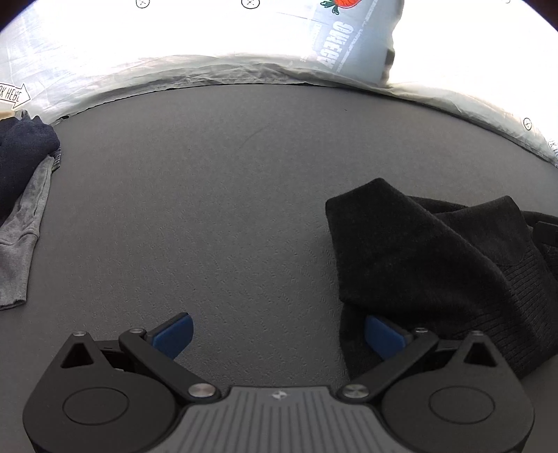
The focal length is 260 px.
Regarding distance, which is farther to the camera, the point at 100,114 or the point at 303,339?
the point at 100,114

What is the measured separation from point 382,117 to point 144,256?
331mm

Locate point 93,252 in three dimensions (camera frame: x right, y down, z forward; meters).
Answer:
(-0.167, -0.001, 0.193)

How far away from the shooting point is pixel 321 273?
0.602ft

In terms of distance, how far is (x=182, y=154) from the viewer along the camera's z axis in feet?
0.843

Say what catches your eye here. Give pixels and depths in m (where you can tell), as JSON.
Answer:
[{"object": "bright white sheet", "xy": [209, 45], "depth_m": 0.318}, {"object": "grey table", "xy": [227, 192], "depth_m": 0.225}, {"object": "navy garment", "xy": [21, 157]}, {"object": "grey garment", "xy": [21, 230]}, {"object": "black knit sweater", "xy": [436, 261], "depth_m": 0.131}]

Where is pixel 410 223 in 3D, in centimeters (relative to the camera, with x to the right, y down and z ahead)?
(7.4, -1.7, 13.2)

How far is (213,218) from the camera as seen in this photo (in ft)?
0.686

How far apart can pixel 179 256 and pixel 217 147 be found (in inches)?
5.35

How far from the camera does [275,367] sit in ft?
0.494

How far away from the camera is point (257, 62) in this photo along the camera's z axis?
34.6 centimetres

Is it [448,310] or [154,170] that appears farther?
[154,170]

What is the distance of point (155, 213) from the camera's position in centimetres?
21.4

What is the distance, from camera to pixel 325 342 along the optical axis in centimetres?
15.8

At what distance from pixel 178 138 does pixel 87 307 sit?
21.4cm

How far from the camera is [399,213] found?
0.438ft

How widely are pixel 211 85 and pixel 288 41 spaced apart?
0.146 m

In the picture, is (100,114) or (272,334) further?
(100,114)
